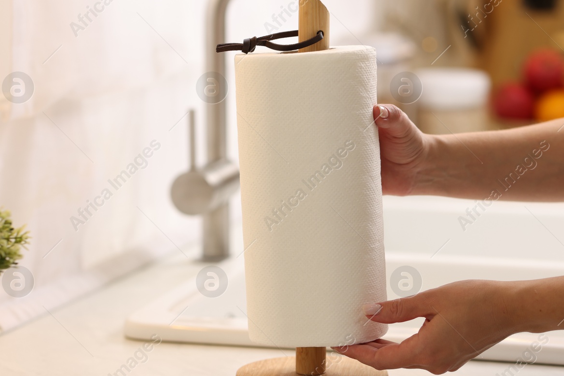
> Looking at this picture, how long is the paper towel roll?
216 mm
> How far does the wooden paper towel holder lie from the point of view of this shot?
945 mm
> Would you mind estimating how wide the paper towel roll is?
101 mm
